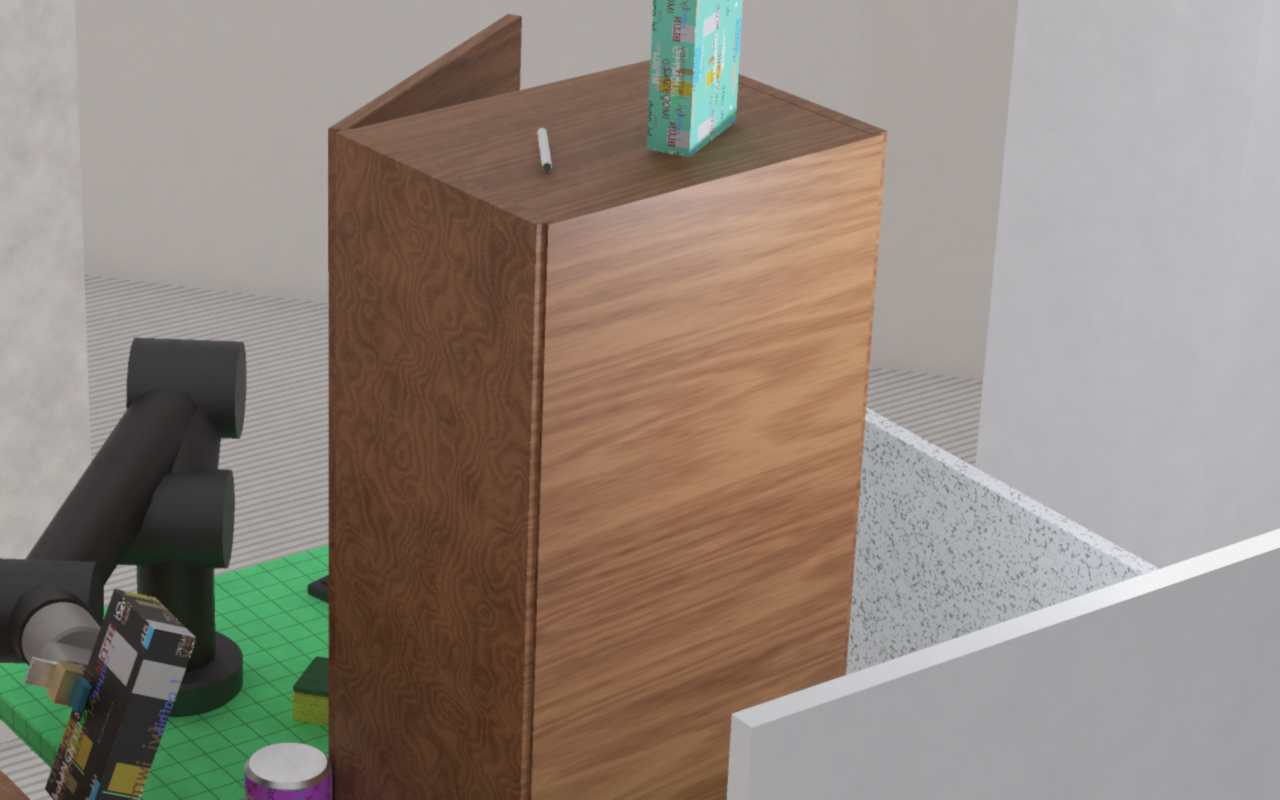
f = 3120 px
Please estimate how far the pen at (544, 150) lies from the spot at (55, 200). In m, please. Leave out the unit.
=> 2.05
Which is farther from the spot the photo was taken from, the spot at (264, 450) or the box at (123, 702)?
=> spot at (264, 450)
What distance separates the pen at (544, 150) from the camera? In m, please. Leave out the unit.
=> 2.39
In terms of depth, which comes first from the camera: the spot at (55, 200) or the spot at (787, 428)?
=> spot at (787, 428)
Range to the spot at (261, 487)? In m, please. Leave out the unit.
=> 5.40
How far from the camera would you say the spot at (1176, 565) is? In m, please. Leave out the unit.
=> 2.15
